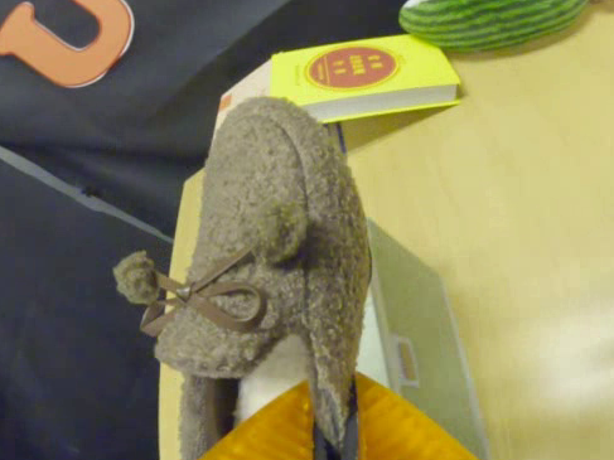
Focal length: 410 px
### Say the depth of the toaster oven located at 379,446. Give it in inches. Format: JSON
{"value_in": null}

### Locate the wooden table and estimate the distance from the camera (inches). Format: JSON
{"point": [557, 155], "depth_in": 15.9}

### Pixel 76,426 or pixel 492,280: which one is farther away from the camera? Format: JSON
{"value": "pixel 76,426"}

